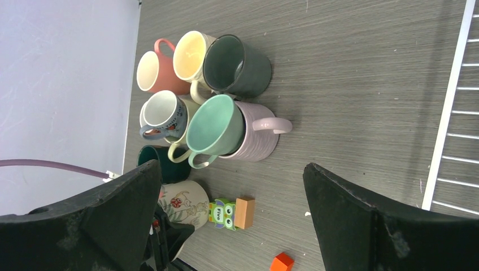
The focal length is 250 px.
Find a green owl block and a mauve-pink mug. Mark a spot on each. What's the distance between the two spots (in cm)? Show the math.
Green owl block: pixel (222, 207), depth ≈ 46.4 cm
Mauve-pink mug: pixel (265, 125), depth ≈ 34.5 cm
Gap in the image plane ≈ 16.4 cm
Depth gap = 46.4 − 34.5 = 11.9 cm
Straight-line distance = √(gap in the image plane² + depth gap²) = √(16.4² + 11.9²) = 20.3 cm
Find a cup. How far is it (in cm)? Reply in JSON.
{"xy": [157, 78], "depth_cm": 47.6}
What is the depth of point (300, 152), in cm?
39.1
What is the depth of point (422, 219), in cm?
6.2
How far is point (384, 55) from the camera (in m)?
0.323
